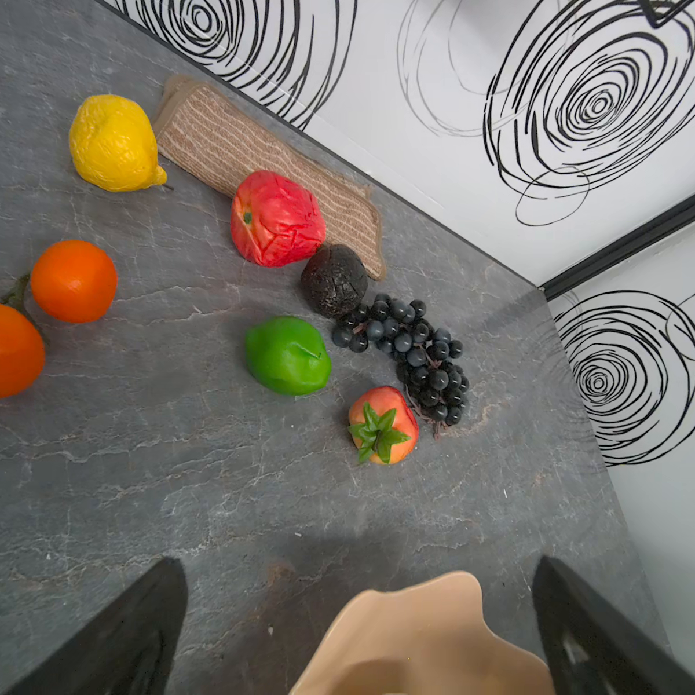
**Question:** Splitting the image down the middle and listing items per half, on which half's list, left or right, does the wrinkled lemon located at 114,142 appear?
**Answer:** left

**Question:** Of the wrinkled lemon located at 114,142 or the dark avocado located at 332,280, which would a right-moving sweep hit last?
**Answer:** the dark avocado

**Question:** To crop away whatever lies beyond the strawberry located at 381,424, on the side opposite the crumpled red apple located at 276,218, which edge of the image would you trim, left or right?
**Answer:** right

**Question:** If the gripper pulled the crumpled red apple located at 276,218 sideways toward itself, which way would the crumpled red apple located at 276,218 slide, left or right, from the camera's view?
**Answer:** right

